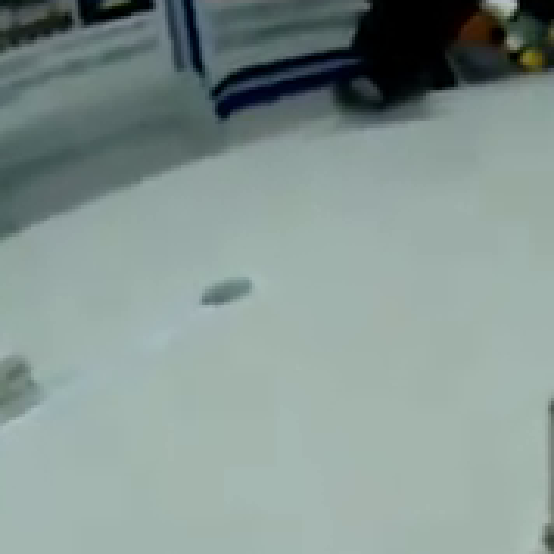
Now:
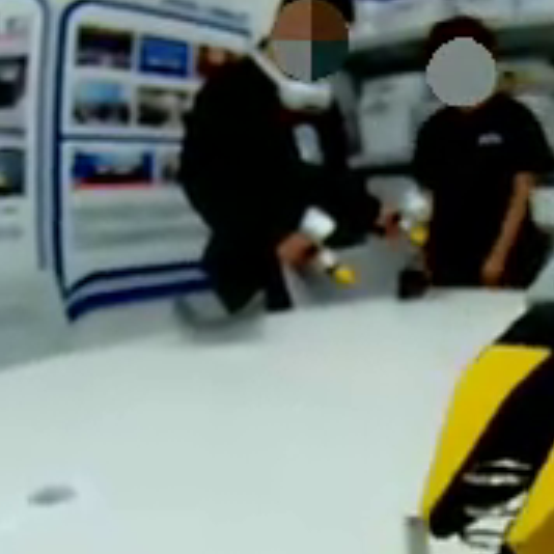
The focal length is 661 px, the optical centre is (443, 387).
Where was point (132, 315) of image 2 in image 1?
[285, 106]
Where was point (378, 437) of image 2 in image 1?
out of view
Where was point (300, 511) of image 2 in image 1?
[509, 291]
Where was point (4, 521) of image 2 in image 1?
[172, 327]
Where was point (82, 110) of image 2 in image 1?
out of view
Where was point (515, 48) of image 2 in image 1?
out of view
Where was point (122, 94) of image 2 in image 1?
out of view
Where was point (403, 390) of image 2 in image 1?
out of view
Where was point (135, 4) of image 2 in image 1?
out of view
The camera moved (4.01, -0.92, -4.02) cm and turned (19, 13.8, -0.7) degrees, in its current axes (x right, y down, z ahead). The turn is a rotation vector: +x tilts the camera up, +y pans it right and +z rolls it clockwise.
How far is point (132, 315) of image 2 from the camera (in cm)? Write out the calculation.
Match in image 1: (285, 106)
Lens distortion: too large to triangulate
Depth ≈ 231.5 cm
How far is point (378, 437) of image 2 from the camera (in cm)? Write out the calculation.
Match in image 1: out of view, so can't triangulate
Depth ≈ 59.8 cm
